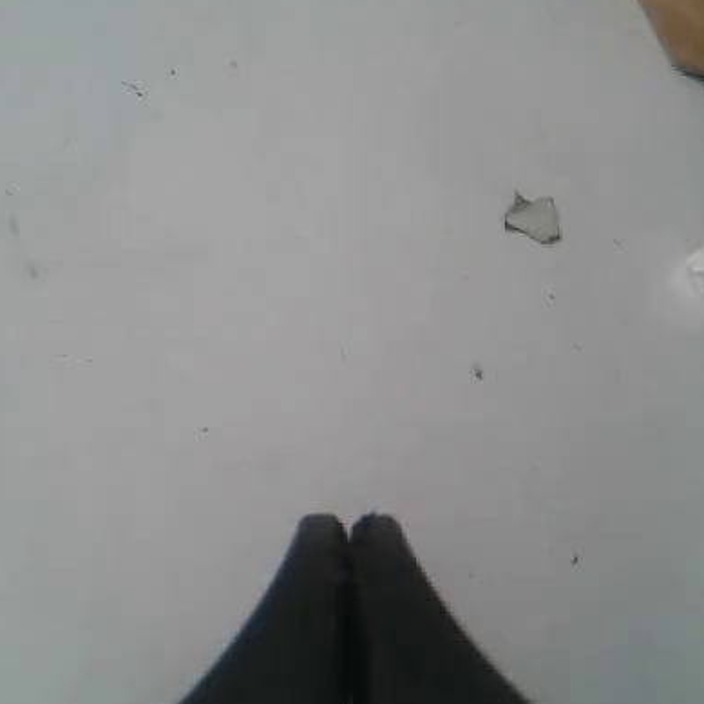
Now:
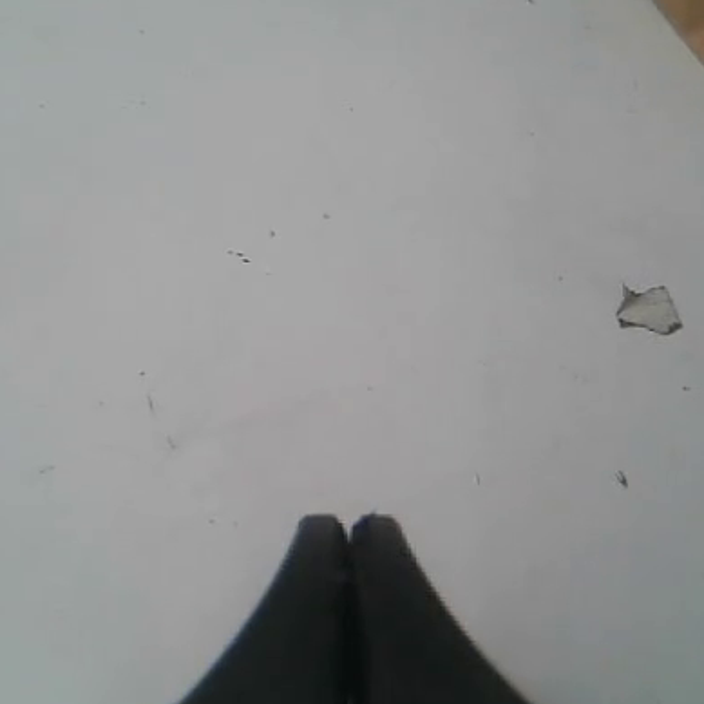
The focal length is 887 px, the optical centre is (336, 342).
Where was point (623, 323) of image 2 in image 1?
[508, 226]
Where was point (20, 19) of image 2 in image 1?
out of view
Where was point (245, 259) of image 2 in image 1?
[139, 94]
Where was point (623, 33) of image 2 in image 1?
out of view
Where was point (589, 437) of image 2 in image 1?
[457, 330]
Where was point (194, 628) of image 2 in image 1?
[35, 459]
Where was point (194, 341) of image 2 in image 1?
[72, 169]
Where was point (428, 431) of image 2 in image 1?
[303, 301]
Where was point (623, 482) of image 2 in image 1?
[479, 375]
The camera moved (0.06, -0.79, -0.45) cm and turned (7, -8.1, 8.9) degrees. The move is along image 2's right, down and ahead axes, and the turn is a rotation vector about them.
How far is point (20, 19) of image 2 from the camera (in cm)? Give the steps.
Same point in image 1: out of view, so can't triangulate
Depth ~ 41.3 cm
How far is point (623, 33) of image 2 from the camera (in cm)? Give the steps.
Same point in image 1: out of view, so can't triangulate
Depth ~ 40.7 cm
